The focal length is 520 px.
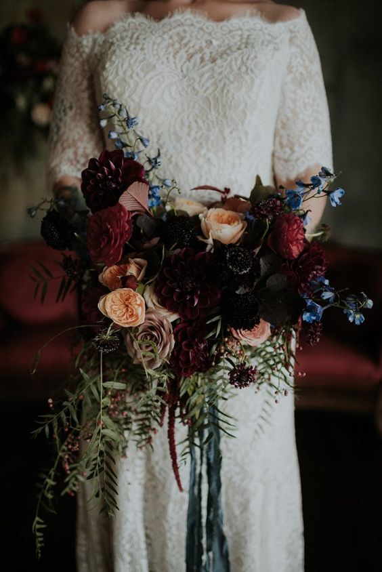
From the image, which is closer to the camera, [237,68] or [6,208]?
[237,68]

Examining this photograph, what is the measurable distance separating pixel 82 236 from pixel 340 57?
10.8 feet

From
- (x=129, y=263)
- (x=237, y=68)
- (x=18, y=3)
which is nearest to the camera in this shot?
(x=129, y=263)

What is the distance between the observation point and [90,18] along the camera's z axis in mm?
1421

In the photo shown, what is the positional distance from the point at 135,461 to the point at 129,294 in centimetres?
65

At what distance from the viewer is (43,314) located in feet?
10.3

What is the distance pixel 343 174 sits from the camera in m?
3.88

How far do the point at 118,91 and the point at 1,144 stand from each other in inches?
110

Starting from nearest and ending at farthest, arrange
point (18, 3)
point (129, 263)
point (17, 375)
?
point (129, 263) < point (17, 375) < point (18, 3)

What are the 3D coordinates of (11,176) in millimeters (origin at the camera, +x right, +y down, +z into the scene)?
(-1356, -828, 3910)

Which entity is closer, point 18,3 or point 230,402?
point 230,402

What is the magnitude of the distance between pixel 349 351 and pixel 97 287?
2084 mm

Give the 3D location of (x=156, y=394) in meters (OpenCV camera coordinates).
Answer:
(-0.07, 0.24, 1.12)

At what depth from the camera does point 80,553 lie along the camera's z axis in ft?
5.21

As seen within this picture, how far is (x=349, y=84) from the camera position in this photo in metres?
3.73

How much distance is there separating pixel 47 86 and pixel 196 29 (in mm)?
2420

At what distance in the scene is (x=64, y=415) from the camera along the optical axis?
3.22 ft

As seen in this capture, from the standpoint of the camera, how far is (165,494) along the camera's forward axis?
1.42 m

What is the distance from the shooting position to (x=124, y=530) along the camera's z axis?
55.4 inches

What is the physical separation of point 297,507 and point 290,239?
3.30ft

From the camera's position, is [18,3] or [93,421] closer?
[93,421]

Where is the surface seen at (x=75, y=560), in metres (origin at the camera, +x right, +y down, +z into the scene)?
(-0.46, 1.10, 2.07)

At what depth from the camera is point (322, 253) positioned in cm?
99
